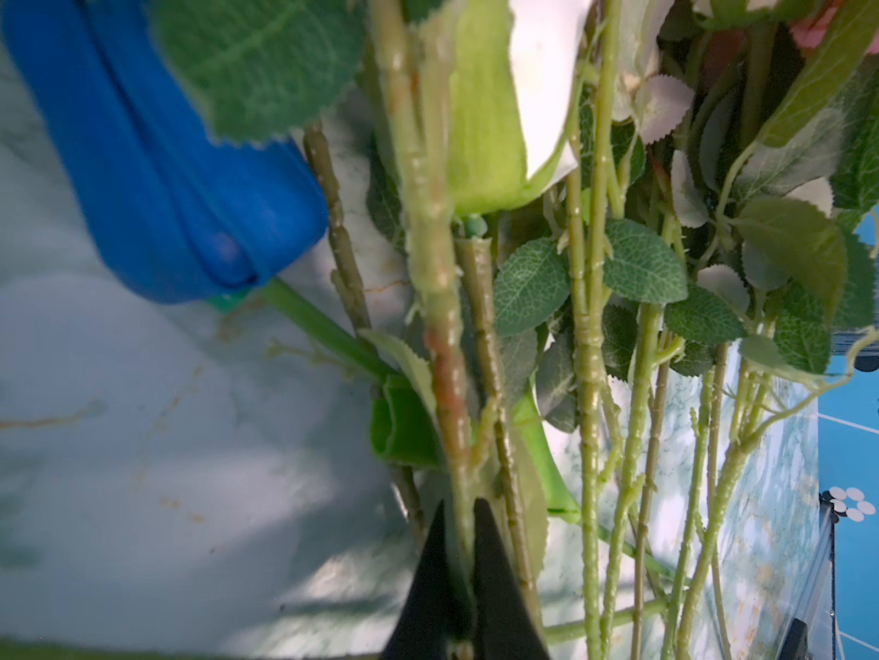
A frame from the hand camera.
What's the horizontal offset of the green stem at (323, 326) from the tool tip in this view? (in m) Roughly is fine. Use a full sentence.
To line the gripper up with the green stem at (323, 326), it needs to move 0.03 m left.

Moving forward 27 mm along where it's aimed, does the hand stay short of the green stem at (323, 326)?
No

